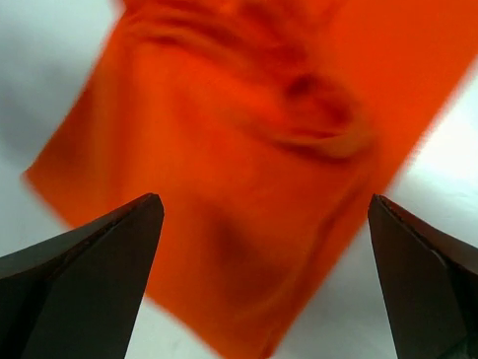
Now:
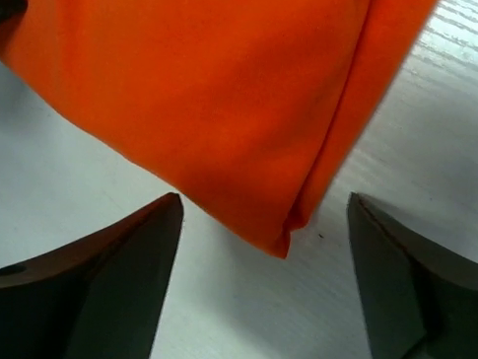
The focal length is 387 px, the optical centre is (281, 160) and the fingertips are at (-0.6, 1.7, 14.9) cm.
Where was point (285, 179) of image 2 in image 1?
[263, 325]
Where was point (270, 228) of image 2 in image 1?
out of view
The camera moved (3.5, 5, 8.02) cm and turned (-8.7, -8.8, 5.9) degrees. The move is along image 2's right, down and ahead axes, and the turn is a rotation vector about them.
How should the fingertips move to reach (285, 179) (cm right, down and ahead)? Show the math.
Same point in image 1: (263, 325)
Lens distortion: small
With the camera's turn undone = (263, 325) rotated by (8.7, 8.8, -5.9) degrees = (335, 258)
Shift in y = 258 - 179 = 79 px
Pixels from centre = 258 - 160 = 98 px
Depth = (focal length * move down - pixels from centre * move ahead) / shift = (387 * 5 - 98 * 8.02) / 79 = (1935 - 785.96) / 79 = 1149.04 / 79 = 14.5 cm
Right of the camera = (x - centre x) * depth / focal length = (285 - 281) * 14.5 / 387 = 0.1 cm
Down from the camera = (y - centre y) * depth / focal length = (179 - 160) * 14.5 / 387 = 0.7 cm
From the fingertips = (right, down, depth) - fingertips = (0.1, 0.7, 14.5) - (-0.6, 1.7, 14.9) = (0.7, -1.0, -0.4) cm
Between the fingers? maybe
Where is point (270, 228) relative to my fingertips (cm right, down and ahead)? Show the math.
Same point in image 1: out of view, so can't triangulate
Depth: about 15.4 cm
Right of the camera = (x - centre x) * depth / focal length = (270 - 281) * 15.4 / 387 = -0.4 cm
Down from the camera = (y - centre y) * depth / focal length = (228 - 160) * 15.4 / 387 = 2.7 cm
From the fingertips = (right, down, depth) - fingertips = (-0.4, 2.7, 15.4) - (-0.6, 1.7, 14.9) = (0.2, 1.0, 0.5) cm
Between the fingers? maybe
